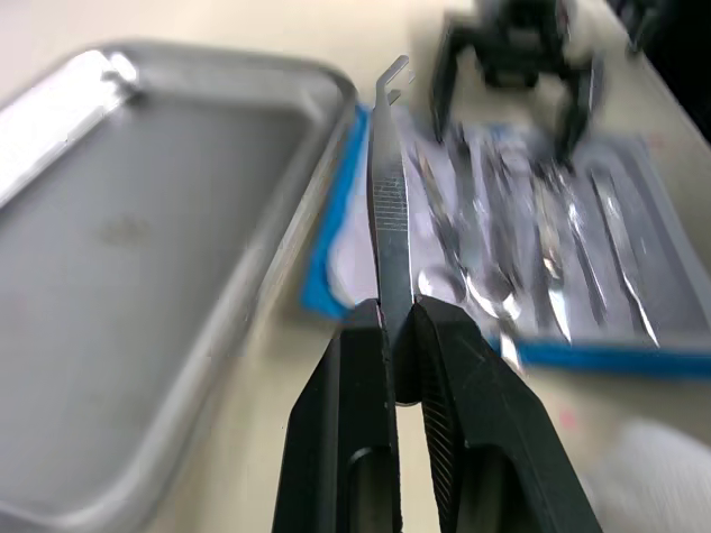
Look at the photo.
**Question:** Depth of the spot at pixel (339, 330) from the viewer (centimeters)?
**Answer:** 8.1 cm

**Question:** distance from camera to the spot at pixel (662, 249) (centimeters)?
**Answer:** 22.0 cm

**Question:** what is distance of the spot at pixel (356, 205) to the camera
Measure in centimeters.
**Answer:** 22.7 cm

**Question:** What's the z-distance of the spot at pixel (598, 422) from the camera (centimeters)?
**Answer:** 17.2 cm

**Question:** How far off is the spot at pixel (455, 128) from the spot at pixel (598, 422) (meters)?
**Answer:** 0.193 m

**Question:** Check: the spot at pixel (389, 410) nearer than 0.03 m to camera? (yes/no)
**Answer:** no

